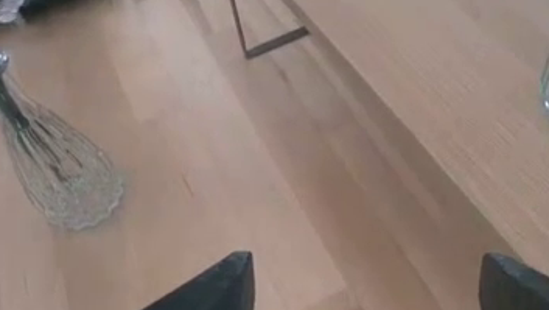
Question: Is it pixel (x=223, y=178) or pixel (x=389, y=97) that's farther from the camera?
Answer: pixel (x=223, y=178)

Question: Give me the depth of pixel (x=244, y=159). Report lengths in cm. Number only.
Answer: 43.4

Question: So how far away from us is pixel (x=125, y=128) in this picture? Report lengths in cm. Number only.
Answer: 48.0

Question: What's the z-distance of pixel (x=314, y=301) from the camera? Report lengths in cm. Number only.
Answer: 34.2

Question: Which is farther from the spot the photo was taken from, pixel (x=473, y=211) or pixel (x=251, y=242)?
Answer: pixel (x=251, y=242)

Question: Kindly provide the distance between pixel (x=473, y=211) and pixel (x=314, y=301). Report lengths in cm. Number only.
Answer: 16.8

Question: Q: distance between pixel (x=244, y=159) and pixel (x=223, y=178)? Report lengths in cm. Number only.
Answer: 2.5

Question: how far away is pixel (x=125, y=128) from pixel (x=251, y=242)
Report lengths in cm. Number only.
Answer: 18.0

